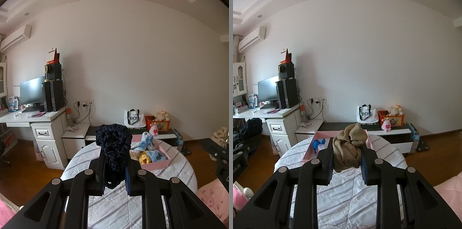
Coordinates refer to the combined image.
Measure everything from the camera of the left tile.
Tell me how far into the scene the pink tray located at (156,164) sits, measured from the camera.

The pink tray located at (156,164) sits about 41.0 centimetres away.

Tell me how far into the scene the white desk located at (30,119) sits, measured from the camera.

The white desk located at (30,119) sits about 105.1 centimetres away.

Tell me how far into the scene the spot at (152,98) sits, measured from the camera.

The spot at (152,98) sits about 162.7 centimetres away.

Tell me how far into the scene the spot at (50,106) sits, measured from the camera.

The spot at (50,106) sits about 125.0 centimetres away.

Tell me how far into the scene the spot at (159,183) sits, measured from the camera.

The spot at (159,183) sits about 6.3 centimetres away.

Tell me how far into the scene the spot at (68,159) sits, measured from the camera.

The spot at (68,159) sits about 141.1 centimetres away.

